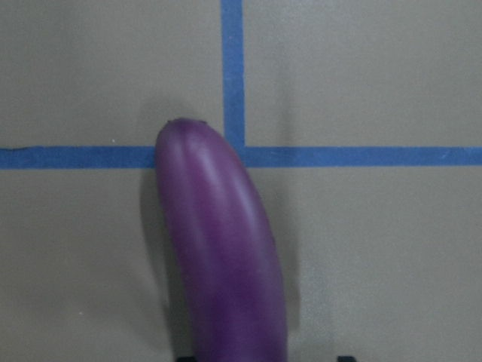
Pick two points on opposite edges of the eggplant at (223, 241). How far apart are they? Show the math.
Actual size ~ 4.0 cm
Endpoints: (174, 252), (270, 231)
Apparent size = sqrt((270 - 174)**2 + (252 - 231)**2) = 98 px
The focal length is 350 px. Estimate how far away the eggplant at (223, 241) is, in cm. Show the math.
Depth = focal length * actual size / apparent size = 350 * 4.0 / 98 = 14.3 cm
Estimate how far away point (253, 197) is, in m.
0.141
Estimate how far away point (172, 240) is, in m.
0.141
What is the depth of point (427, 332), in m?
0.189
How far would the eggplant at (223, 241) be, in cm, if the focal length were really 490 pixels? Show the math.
Depth = focal length * actual size / apparent size = 490 * 4.0 / 98 = 20.0 cm
